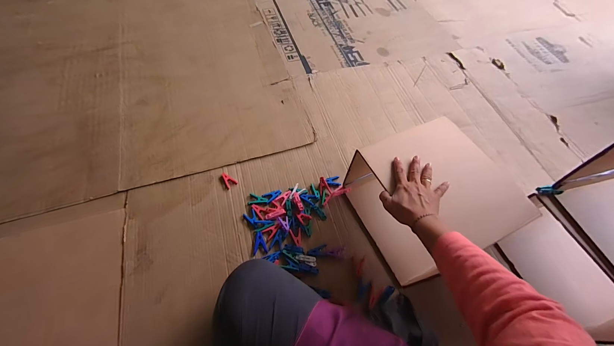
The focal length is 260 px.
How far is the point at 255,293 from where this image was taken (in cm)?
47.0

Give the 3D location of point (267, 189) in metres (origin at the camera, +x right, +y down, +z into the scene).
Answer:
(-0.112, 0.046, 0.735)

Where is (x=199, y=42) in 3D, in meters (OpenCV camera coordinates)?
(-0.431, -0.522, 1.041)

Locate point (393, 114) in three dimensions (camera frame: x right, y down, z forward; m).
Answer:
(0.300, -0.202, 0.901)

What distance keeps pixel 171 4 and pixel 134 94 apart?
549 mm

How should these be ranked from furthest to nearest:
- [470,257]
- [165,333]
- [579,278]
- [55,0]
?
[55,0] → [579,278] → [165,333] → [470,257]

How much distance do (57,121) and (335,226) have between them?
89.8cm

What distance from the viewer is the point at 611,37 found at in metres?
1.149

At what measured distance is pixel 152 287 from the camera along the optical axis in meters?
0.587

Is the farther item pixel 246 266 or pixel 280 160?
pixel 280 160

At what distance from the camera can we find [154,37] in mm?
1051

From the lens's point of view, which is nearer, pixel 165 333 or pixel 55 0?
pixel 165 333

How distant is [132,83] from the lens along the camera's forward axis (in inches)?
36.24

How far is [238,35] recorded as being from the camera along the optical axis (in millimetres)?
1058

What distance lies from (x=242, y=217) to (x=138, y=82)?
654mm

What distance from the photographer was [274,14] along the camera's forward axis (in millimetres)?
1151

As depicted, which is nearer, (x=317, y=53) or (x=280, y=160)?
(x=280, y=160)

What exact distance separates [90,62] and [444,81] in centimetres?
132.3

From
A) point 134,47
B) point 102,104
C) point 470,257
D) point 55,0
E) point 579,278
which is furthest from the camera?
point 55,0

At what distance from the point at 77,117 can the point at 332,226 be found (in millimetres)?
858

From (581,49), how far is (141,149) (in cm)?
175.3

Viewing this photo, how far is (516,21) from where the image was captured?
1.190 meters

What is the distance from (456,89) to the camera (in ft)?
3.167
